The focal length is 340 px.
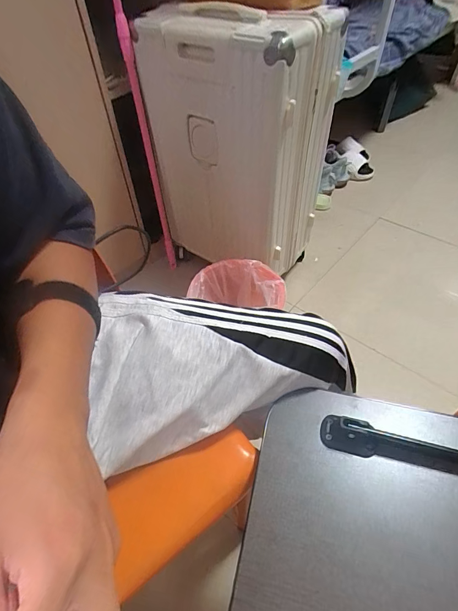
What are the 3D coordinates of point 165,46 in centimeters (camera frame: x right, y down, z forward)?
(-14.5, -59.1, 82.2)

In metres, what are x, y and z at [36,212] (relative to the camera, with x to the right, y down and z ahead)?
(-0.154, -0.074, 0.275)

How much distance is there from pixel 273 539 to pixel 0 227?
1.182 feet

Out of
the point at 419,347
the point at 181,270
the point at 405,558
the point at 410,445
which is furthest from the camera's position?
the point at 419,347

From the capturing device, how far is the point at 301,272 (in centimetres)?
119.9

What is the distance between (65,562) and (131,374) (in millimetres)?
225

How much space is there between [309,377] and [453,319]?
125.4cm

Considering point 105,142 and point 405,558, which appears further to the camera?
point 105,142

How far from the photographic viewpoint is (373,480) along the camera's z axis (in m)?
0.36

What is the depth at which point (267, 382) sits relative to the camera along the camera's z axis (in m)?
0.38

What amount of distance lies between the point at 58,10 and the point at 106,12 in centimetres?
10.1

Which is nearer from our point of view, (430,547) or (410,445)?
(430,547)

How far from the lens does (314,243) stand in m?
1.30

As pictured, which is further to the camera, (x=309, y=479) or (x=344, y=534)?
(x=309, y=479)

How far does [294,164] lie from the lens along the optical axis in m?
0.90

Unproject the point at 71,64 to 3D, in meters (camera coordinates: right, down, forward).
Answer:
(-0.373, -0.566, 0.838)

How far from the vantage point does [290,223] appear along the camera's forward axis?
1034mm

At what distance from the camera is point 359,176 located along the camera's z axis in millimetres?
1583

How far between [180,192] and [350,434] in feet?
2.92

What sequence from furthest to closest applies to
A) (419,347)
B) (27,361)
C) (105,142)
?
(419,347) > (105,142) > (27,361)

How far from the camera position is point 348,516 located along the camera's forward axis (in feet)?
1.11

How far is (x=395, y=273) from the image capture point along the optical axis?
141.3 centimetres

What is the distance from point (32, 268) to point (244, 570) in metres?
0.33
